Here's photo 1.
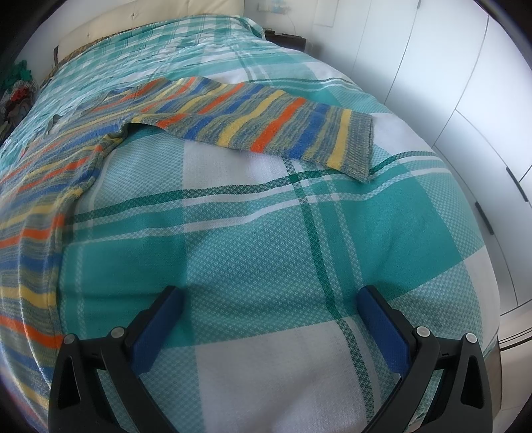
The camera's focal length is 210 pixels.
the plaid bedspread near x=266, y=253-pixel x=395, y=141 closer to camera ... plaid bedspread near x=266, y=253
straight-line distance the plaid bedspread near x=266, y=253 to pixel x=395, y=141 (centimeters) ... 15.4
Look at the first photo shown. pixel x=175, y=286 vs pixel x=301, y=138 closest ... pixel x=175, y=286
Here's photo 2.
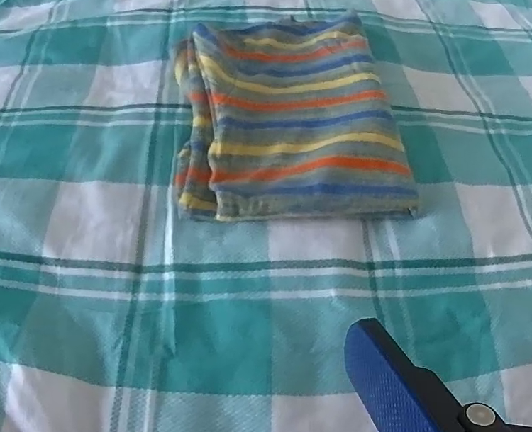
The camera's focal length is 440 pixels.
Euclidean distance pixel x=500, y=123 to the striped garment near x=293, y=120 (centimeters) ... 24.5
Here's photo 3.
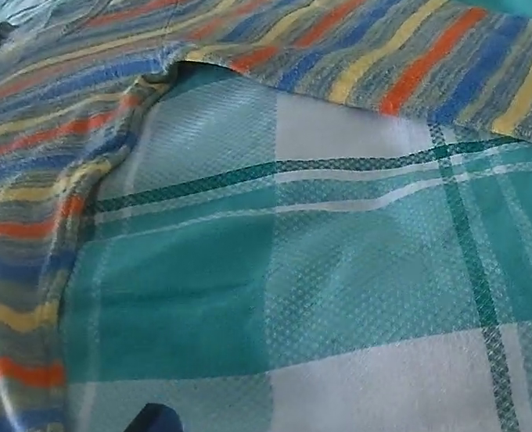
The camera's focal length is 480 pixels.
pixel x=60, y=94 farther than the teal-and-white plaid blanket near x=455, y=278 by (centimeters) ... 17.2
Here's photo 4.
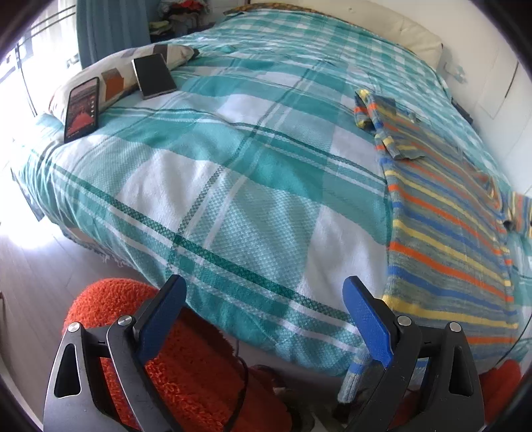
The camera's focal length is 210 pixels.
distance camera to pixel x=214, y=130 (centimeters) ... 21.8
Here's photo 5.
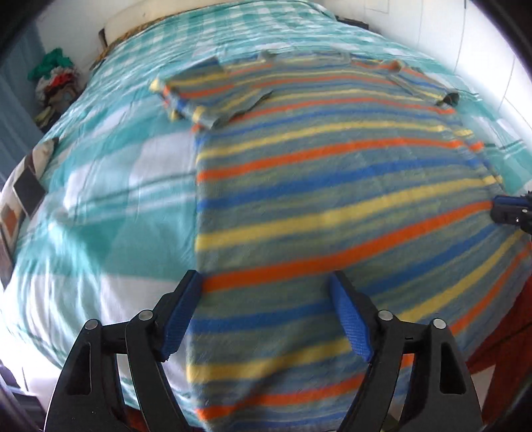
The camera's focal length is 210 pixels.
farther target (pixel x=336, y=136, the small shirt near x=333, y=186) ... pixel x=336, y=136
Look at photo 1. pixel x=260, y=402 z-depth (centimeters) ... 6.0
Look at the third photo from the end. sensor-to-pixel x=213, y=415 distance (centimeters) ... 14.9
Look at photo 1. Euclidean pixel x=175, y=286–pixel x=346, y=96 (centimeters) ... 25.8
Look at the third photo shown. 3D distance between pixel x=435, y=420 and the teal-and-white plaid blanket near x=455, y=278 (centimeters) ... 4.9
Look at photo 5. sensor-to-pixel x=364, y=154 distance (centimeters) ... 14.5
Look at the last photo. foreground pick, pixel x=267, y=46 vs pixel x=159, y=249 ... pixel x=159, y=249
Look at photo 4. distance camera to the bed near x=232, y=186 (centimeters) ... 16.3
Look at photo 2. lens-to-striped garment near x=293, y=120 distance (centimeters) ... 37.7
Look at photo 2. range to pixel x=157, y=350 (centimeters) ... 27.5
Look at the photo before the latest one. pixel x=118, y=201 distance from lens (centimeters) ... 14.5
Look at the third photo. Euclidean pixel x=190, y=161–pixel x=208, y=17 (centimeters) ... 15.8
